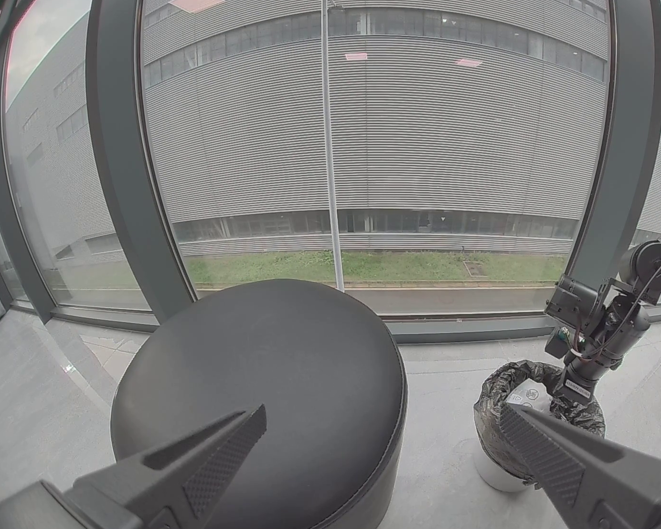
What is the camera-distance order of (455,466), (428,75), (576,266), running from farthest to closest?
(576,266)
(428,75)
(455,466)

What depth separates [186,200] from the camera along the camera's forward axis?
2.382ft

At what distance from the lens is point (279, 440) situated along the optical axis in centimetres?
15.2

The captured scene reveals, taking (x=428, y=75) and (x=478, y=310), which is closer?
(x=428, y=75)

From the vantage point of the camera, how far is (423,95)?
0.510m

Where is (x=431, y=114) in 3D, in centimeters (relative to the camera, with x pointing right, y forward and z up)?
(23.1, 52.7, 37.2)

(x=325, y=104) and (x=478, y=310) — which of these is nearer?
(x=325, y=104)

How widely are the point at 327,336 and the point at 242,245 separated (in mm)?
620

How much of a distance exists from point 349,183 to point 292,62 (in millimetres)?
338

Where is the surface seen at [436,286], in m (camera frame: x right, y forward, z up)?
(0.338, 0.744, -0.067)

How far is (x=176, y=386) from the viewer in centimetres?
19.5

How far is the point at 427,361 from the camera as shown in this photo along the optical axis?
27.02 inches

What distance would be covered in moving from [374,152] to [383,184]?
0.086 meters

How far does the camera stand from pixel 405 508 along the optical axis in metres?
0.356

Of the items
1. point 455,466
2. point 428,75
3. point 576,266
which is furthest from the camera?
point 576,266

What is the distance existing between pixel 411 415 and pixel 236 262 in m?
0.693

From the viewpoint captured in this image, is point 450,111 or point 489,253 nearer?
point 450,111

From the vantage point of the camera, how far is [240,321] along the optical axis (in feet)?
0.842

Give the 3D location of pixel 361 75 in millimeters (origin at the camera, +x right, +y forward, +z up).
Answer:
(54, 515, 450)

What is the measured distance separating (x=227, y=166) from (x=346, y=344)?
636 mm

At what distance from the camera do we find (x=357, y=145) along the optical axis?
59.4 centimetres

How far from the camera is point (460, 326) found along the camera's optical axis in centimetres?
73.9

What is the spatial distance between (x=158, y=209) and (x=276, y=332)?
699mm
